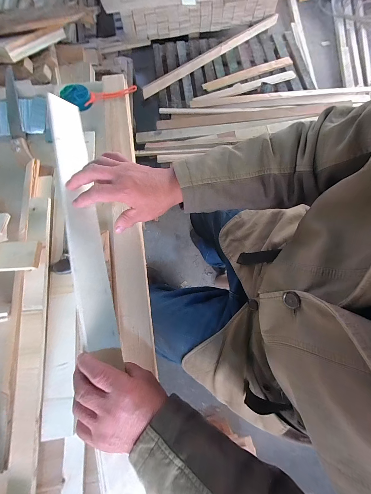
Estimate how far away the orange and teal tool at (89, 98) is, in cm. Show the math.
Edges: (61, 89), (136, 91)
Real size across the view ~ 20.3 cm
Size in the image = sqrt((136 - 61)**2 + (91 - 89)**2) = 75 px
Focal length ~ 210 px
Depth = focal length * real size / size in the image = 210 * 20.3 / 75 = 56.8 cm
